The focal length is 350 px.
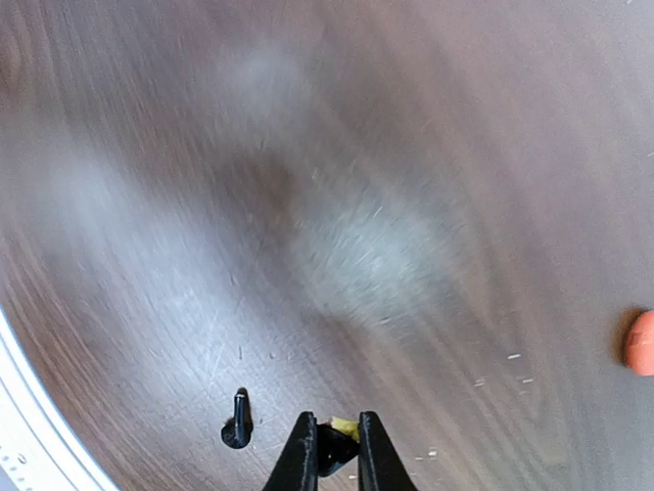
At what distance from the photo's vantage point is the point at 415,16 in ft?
0.549

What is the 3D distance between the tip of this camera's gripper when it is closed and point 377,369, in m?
0.085

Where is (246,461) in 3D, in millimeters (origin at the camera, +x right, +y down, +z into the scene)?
(-50, 128, 172)

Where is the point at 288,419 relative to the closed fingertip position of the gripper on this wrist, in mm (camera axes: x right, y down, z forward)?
(-25, 42, 80)

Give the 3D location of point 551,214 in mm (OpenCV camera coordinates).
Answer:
(129, -17, 175)

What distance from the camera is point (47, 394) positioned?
0.539 feet

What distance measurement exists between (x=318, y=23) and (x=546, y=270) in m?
0.192

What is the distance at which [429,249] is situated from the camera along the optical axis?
0.172 meters

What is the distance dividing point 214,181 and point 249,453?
0.153 meters

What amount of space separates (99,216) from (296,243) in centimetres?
11.3

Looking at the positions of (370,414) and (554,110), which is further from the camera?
(554,110)

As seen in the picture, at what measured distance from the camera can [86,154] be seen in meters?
0.161

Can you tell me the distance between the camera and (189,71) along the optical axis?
0.534 ft

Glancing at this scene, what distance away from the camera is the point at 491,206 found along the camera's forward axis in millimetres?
173

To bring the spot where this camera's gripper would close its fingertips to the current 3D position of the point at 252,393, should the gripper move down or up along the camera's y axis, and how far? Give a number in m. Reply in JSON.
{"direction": "down", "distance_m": 0.025}

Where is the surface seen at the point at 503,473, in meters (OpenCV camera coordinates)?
(0.117, 0.157, 0.182)

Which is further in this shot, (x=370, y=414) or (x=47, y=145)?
(x=47, y=145)

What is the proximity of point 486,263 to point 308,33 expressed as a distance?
6.23 inches

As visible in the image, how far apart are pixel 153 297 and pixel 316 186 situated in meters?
0.104

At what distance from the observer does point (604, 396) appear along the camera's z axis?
18.4 centimetres

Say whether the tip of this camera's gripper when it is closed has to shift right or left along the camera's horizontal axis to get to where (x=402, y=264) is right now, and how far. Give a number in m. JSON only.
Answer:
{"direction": "right", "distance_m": 0.034}

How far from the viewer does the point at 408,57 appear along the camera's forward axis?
168mm

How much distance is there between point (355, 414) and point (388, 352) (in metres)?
0.041

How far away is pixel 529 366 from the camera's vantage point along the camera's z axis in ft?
0.586

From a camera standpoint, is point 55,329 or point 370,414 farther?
point 55,329
